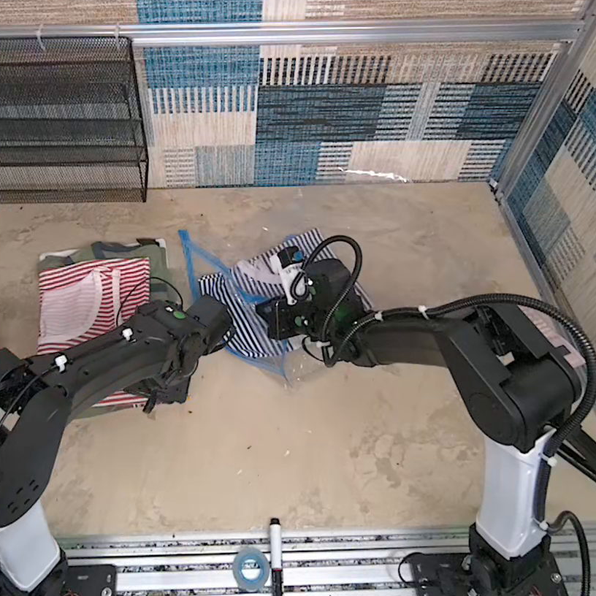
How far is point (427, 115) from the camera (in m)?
1.131
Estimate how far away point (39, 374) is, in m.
0.500
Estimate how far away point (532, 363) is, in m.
0.554
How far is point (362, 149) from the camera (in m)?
1.194
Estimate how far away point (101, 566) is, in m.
0.771
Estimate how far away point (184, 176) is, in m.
1.238
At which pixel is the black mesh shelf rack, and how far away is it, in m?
(40, 115), 1.112 m
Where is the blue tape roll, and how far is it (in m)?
(249, 554), 0.775 m
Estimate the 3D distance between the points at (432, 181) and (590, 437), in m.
0.619
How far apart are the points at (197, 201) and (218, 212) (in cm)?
6.2
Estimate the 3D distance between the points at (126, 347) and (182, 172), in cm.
70.0
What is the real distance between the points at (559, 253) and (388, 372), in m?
0.440
